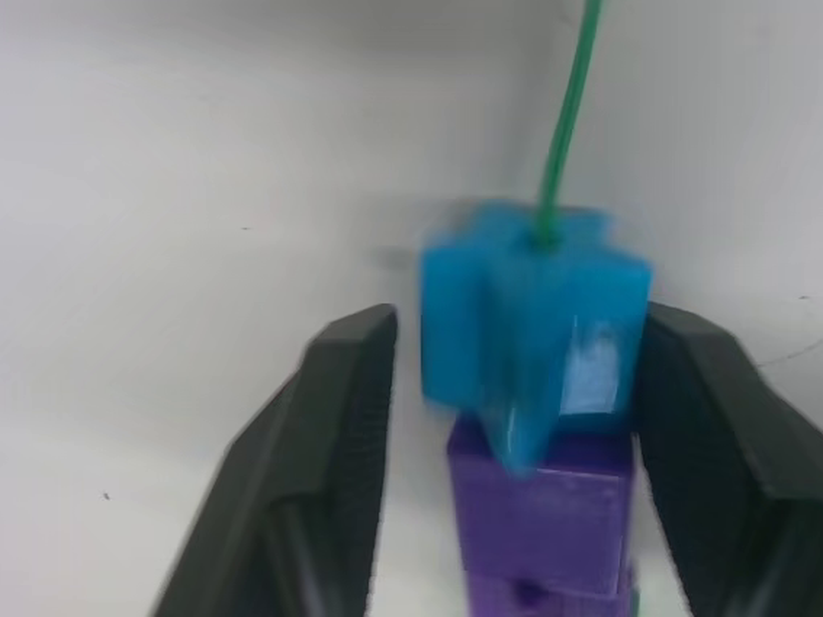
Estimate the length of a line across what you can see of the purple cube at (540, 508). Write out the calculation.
Physical size: about 2.7 cm
Edge pixels: (455, 498), (629, 519)
Apparent size = sqrt((629 - 455)^2 + (519 - 498)^2) = 175 px
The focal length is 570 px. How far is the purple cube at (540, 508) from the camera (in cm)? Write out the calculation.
Depth = focal length * physical size / apparent size = 570 * 2.7 / 175 = 8.8 cm
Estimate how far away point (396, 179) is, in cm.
9.8
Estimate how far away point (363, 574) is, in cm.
7.1
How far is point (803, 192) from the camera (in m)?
0.084
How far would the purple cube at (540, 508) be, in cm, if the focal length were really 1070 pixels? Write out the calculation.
Depth = focal length * physical size / apparent size = 1070 * 2.7 / 175 = 16.5 cm
